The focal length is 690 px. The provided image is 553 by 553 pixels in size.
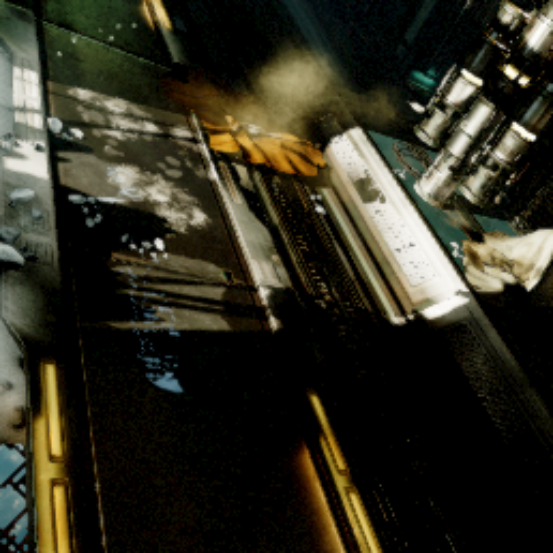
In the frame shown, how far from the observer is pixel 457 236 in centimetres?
693

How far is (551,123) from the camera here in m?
6.23

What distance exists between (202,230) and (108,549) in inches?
118

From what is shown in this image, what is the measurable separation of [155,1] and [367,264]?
498 cm

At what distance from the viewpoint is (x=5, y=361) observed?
3638mm

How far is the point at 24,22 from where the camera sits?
686 cm

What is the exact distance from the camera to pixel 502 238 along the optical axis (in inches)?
290

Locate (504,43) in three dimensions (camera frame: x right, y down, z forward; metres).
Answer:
(2.28, -2.28, 6.90)

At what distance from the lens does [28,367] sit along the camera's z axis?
11.9ft

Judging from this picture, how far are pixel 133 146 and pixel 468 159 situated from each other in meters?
3.31

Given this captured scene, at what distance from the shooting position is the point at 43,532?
2.96 meters

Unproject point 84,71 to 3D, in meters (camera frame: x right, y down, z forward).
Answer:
(-1.79, -1.90, 6.77)

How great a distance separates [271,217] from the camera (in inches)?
251

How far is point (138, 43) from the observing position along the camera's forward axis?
797 cm

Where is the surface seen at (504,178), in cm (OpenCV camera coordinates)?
(220, -91, 657)
